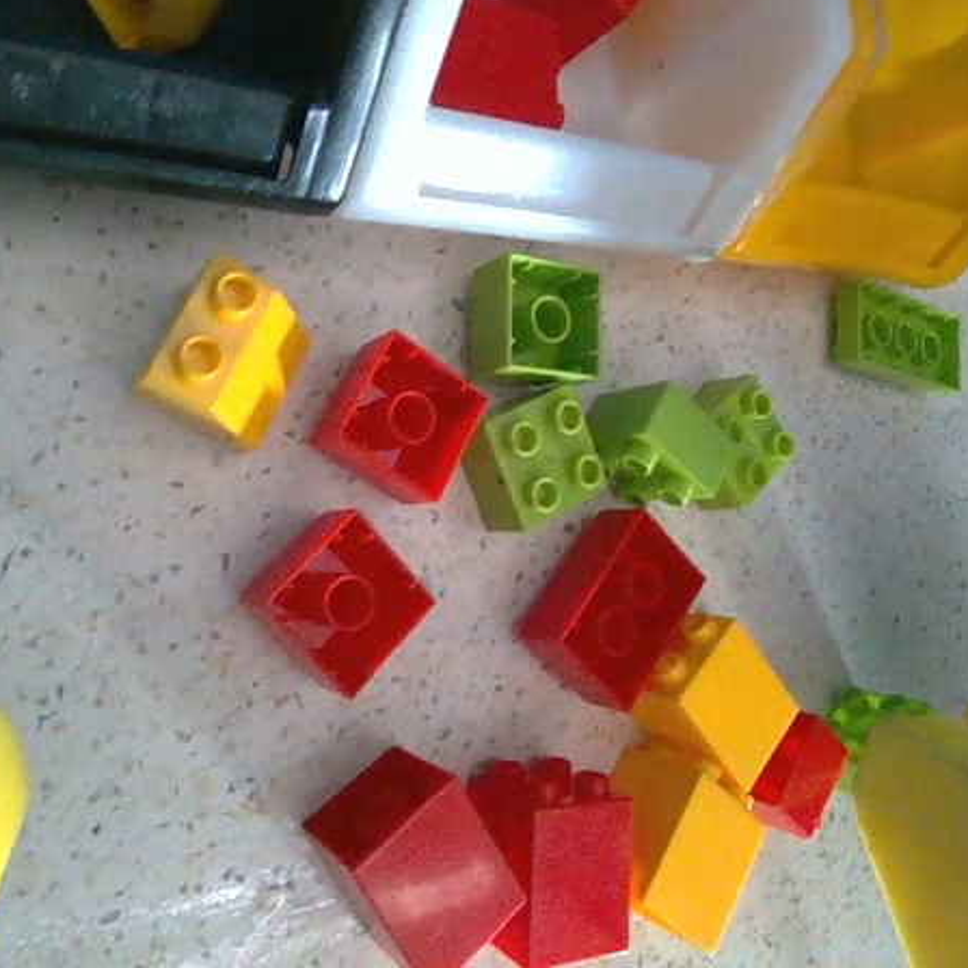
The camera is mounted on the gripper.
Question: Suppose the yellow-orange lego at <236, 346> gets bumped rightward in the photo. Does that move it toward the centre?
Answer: Yes

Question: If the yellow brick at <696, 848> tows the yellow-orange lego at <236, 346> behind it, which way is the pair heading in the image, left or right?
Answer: Right

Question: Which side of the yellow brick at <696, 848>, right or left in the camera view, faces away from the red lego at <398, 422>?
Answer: Right

